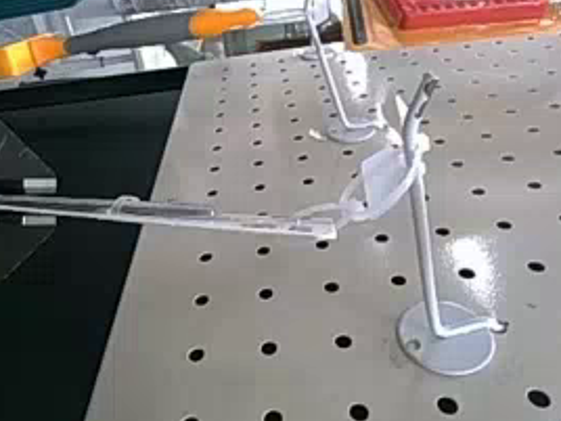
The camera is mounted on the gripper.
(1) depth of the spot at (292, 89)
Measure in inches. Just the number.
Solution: 15.7
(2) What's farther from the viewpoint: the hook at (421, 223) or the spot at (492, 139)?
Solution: spot at (492, 139)
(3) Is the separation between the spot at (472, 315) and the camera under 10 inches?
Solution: yes
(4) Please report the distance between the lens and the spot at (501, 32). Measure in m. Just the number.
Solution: 0.249
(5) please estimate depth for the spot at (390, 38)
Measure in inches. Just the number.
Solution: 10.1
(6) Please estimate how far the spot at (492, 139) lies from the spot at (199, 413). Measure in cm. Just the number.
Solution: 23.9
